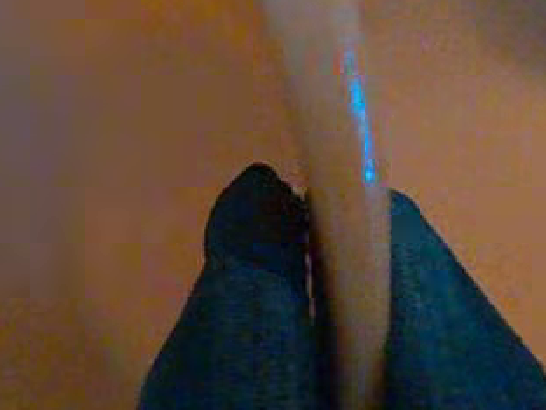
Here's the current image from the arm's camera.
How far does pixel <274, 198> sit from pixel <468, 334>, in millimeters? About 28 mm
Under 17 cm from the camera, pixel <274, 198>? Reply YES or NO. YES
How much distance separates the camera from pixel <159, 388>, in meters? About 0.062 m
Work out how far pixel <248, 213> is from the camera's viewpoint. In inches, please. About 3.1 in
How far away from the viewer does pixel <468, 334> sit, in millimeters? About 63 mm
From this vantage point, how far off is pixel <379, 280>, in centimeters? About 6.7 cm
